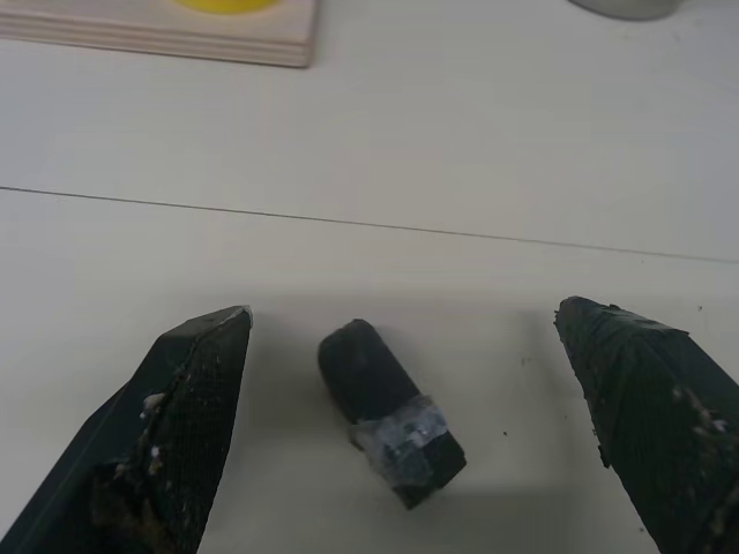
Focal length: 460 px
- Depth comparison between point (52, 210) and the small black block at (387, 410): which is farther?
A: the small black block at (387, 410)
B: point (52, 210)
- B
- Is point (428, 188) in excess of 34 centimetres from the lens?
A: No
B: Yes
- A
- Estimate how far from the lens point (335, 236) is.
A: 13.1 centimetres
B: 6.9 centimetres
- A
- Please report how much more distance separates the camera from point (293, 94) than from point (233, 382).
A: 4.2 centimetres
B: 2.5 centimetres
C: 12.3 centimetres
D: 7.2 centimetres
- D
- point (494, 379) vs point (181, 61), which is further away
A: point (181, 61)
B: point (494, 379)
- A
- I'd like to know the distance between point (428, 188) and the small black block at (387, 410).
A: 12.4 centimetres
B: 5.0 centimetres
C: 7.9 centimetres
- C
